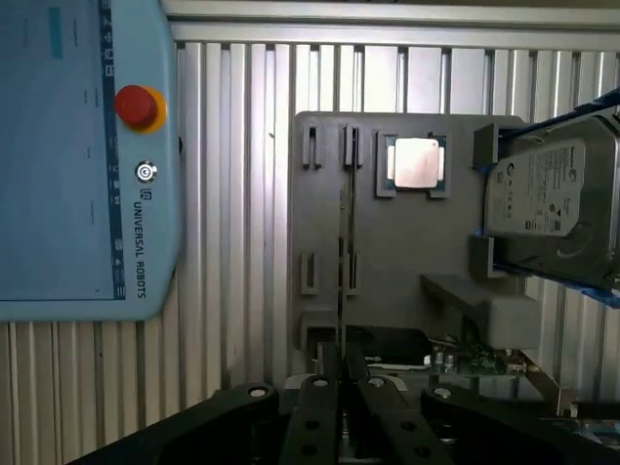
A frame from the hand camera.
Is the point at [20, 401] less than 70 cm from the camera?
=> Yes
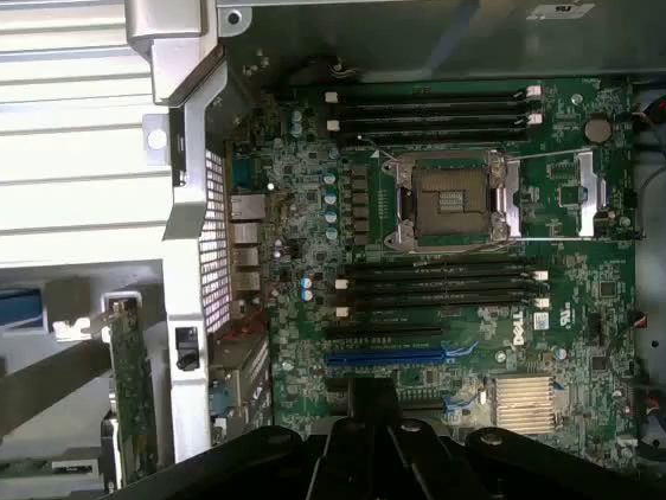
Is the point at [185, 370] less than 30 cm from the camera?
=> Yes
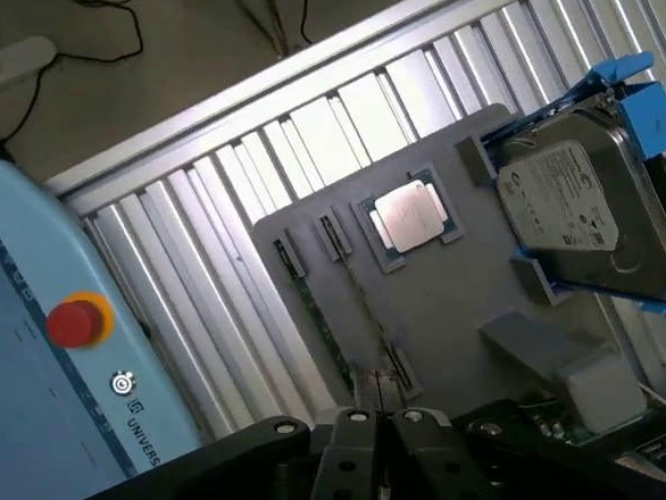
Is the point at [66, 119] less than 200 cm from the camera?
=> Yes
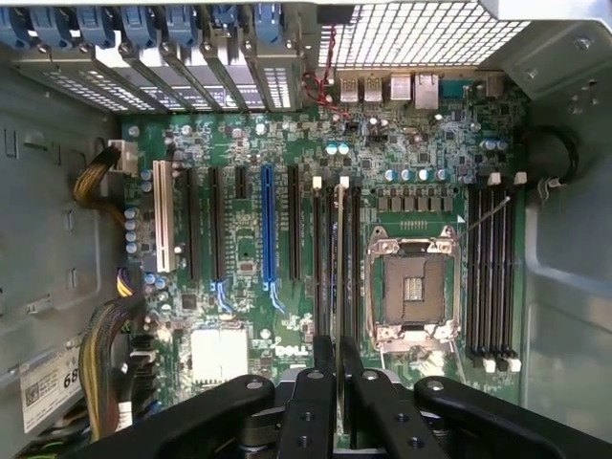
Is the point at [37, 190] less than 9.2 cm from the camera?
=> No
